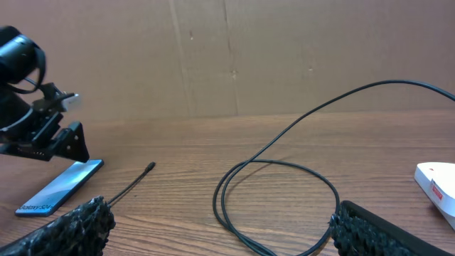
side offset the white adapter @ (438, 187): 249 mm right
gripper advance to level with the white adapter @ (438, 187): 145 mm
